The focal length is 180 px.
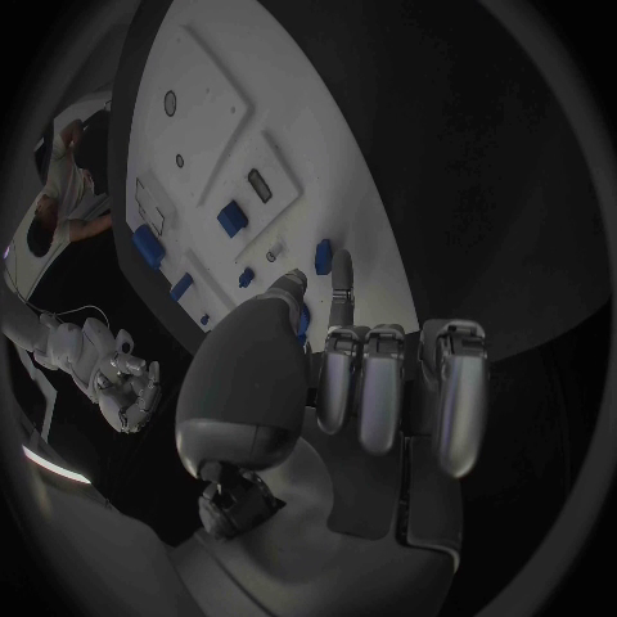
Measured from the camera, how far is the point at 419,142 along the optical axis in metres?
0.085

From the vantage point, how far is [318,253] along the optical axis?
0.139 m

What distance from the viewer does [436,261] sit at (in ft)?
0.427

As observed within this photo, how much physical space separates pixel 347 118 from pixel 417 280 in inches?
4.98

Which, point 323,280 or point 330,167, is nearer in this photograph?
point 330,167

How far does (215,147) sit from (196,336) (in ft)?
1.407

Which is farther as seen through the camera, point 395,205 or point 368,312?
point 368,312

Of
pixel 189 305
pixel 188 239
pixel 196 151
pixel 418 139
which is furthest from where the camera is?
pixel 189 305

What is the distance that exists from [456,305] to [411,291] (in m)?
0.054

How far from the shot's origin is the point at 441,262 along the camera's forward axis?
0.129 meters

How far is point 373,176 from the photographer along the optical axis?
0.367 feet

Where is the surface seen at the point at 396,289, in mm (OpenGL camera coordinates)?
(82, 14, -156)

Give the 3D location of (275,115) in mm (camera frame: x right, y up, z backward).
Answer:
(-26, 113, -96)

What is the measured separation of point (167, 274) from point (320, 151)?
341 mm

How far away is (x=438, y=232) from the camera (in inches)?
4.55

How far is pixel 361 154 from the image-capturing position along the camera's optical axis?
10.1 centimetres

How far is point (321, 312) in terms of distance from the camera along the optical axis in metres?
0.204

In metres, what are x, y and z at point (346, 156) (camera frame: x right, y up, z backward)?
(0.025, 0.086, -0.104)

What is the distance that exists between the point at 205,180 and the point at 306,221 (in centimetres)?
10.7

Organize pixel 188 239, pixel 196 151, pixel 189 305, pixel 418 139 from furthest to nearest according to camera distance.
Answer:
1. pixel 189 305
2. pixel 188 239
3. pixel 196 151
4. pixel 418 139

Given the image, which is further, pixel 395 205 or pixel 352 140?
pixel 395 205

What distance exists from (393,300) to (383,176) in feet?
0.310

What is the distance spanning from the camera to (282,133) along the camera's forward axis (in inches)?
4.08
